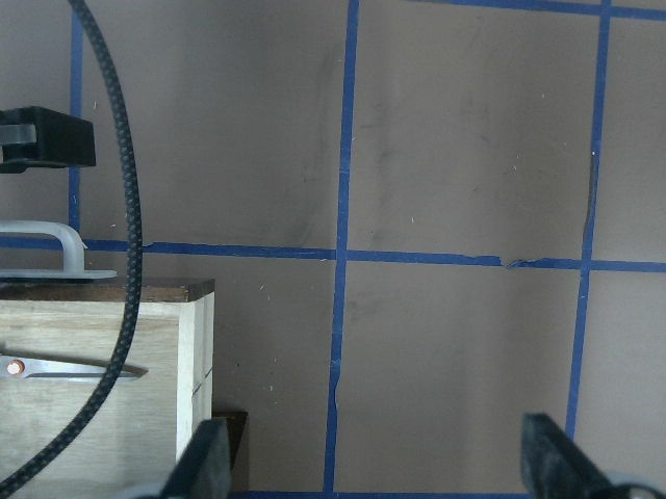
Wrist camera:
the scissors at (15, 368) lateral offset from the jaws: left by 22.5 cm
fingertip advance needed to reach the scissors at (15, 368): 15.1 cm
